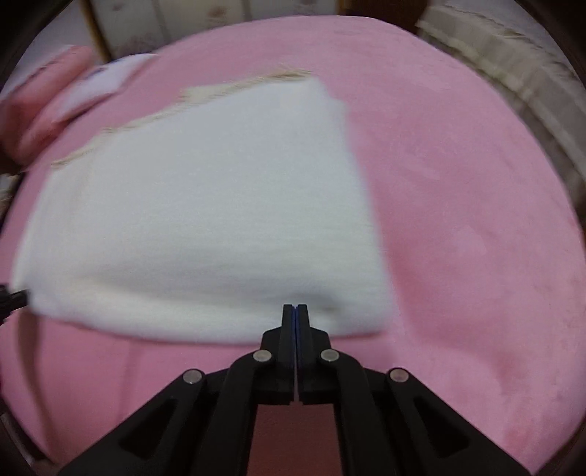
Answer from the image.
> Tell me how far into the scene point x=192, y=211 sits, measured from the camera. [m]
0.167 meters
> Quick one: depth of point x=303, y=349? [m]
0.085 meters
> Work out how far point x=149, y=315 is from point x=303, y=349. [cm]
12.7 centimeters
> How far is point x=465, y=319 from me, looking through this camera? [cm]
11.8 centimeters
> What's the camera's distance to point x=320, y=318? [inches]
5.3 inches
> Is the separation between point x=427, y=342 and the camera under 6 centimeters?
No
